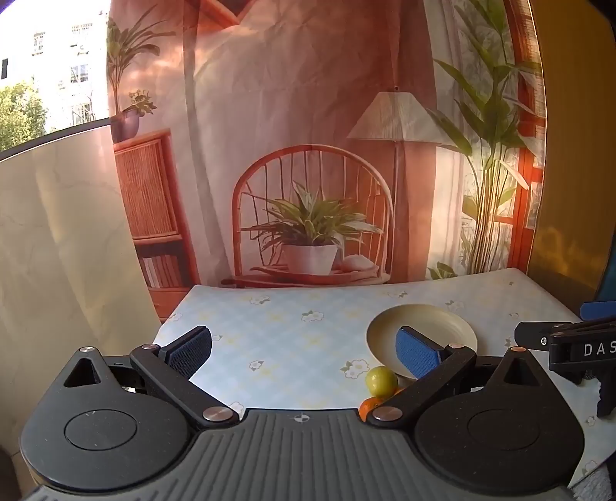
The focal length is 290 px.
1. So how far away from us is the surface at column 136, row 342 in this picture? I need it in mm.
919 millimeters, roughly.
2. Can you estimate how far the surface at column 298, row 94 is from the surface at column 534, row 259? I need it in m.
About 0.819 meters, straight-line.
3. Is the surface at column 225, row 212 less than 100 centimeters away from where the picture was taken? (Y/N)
Y
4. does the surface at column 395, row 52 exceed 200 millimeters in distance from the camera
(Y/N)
Y
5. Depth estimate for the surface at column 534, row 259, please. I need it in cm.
Roughly 67.8 centimeters from the viewpoint.
